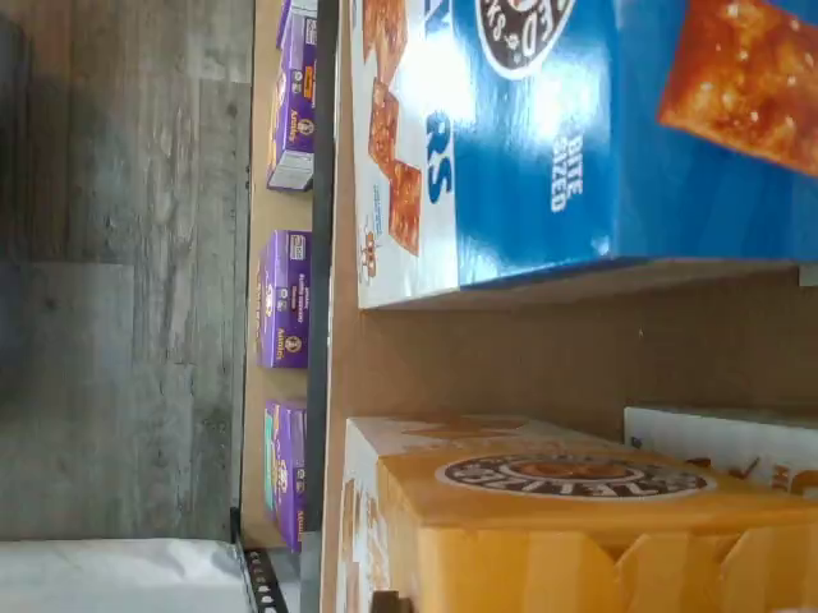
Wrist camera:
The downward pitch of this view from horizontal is 75 degrees.
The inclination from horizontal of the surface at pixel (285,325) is 10 degrees.
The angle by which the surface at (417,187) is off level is 89 degrees.
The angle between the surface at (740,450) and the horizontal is 87 degrees.
